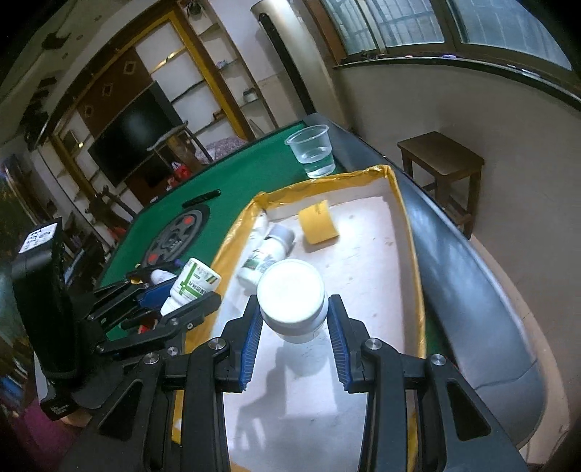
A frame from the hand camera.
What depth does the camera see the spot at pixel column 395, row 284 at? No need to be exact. 17 centimeters
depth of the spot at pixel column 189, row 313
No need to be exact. 15 centimeters
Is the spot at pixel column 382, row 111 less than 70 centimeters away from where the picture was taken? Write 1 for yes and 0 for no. 0
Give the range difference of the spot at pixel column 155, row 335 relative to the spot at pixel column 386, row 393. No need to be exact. 7 centimeters
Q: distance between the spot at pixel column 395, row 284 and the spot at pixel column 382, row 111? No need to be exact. 153 centimeters
